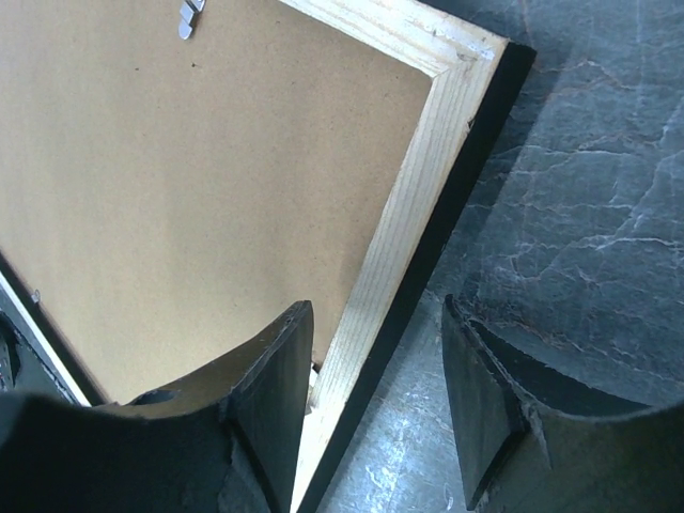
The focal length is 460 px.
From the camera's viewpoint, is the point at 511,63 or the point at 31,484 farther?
the point at 511,63

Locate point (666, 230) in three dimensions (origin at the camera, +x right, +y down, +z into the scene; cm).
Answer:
(7.9, -0.6, 10.5)

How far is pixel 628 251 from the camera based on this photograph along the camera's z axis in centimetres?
11.1

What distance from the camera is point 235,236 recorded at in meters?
0.203

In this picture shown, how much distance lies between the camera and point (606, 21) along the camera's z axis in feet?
0.342

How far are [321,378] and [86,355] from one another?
270 millimetres

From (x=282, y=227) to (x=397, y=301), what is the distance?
60 mm

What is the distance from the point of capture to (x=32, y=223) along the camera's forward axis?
37.7 cm

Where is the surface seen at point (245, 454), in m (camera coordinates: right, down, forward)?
(-0.015, 0.031, 0.074)

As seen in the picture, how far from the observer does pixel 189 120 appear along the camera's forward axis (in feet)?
0.681

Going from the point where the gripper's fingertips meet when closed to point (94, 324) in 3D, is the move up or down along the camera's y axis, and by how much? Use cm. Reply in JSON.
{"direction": "down", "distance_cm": 3.1}

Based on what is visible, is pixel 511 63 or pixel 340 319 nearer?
pixel 511 63

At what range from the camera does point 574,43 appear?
110 mm

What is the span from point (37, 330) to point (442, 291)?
387 mm

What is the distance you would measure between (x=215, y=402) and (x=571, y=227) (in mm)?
99

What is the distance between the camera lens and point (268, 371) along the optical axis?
0.091m

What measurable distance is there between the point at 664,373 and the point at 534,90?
0.081 metres

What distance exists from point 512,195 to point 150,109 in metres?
0.178

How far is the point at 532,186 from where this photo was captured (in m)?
0.124

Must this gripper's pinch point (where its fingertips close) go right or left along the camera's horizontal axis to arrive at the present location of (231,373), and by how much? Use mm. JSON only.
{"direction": "left", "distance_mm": 32}

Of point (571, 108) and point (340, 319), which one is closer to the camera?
point (571, 108)

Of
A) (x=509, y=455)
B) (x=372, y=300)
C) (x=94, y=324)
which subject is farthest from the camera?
(x=94, y=324)

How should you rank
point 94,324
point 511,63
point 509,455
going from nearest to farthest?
point 509,455 < point 511,63 < point 94,324

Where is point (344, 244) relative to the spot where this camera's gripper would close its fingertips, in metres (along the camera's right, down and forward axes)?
(-0.010, -0.022, 0.013)

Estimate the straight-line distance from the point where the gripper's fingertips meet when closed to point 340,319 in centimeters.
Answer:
1.7

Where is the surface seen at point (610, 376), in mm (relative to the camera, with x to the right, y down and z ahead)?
(74, 33, 120)

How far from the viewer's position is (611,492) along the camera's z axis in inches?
1.72
